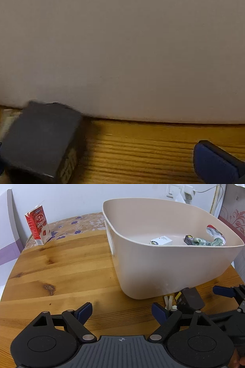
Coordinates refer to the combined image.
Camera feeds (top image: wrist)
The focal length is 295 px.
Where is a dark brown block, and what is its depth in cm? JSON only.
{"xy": [43, 144], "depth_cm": 13.3}
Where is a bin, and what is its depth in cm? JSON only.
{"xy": [126, 34], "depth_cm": 11.6}
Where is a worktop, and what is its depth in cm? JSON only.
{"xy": [146, 160], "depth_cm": 16.0}
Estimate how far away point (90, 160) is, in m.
0.16
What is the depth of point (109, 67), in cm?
13.1
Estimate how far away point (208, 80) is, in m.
0.13
